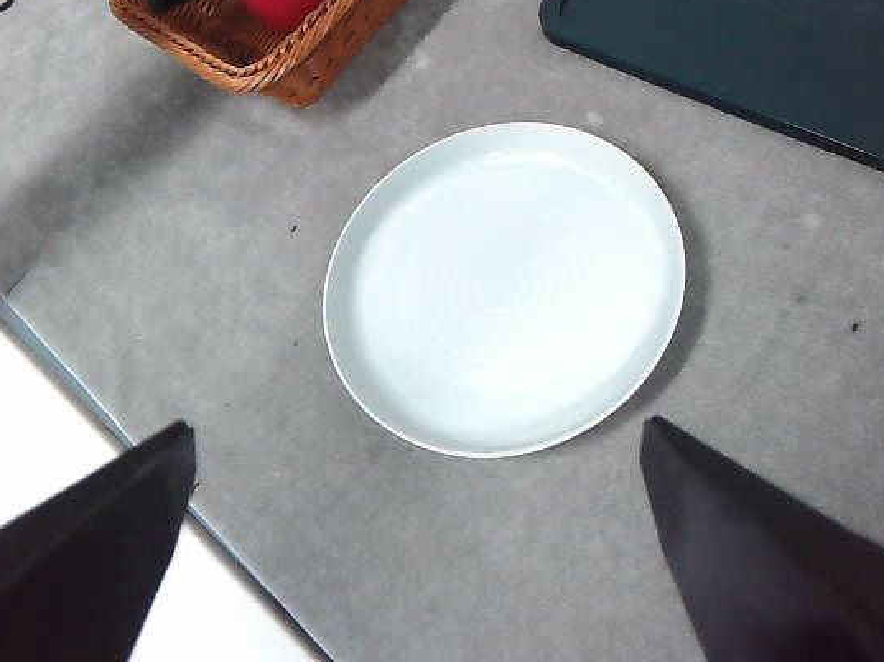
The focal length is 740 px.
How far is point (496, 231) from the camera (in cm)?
39.8
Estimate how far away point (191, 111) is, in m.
0.531
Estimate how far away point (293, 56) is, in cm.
43.6
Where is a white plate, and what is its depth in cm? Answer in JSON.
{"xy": [506, 279], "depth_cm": 38.4}
